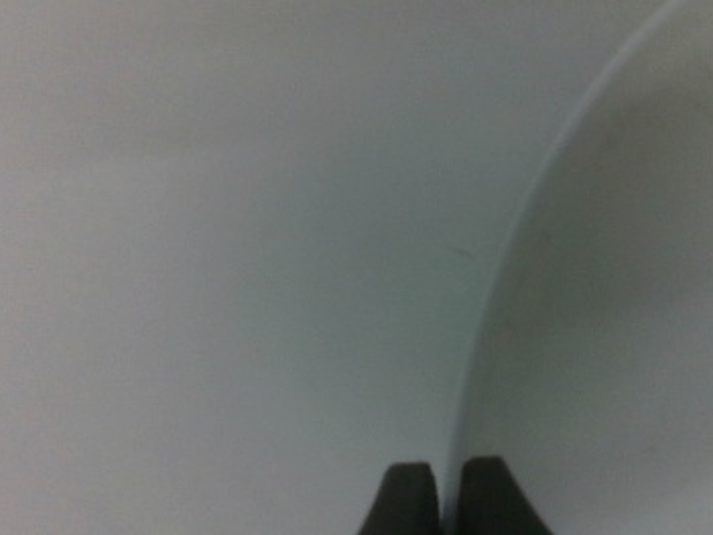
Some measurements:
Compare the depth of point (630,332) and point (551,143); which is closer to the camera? Point (630,332).
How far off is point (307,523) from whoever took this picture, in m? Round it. 0.21 m.
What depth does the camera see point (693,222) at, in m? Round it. 0.13 m.
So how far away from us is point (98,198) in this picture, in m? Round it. 0.23 m.
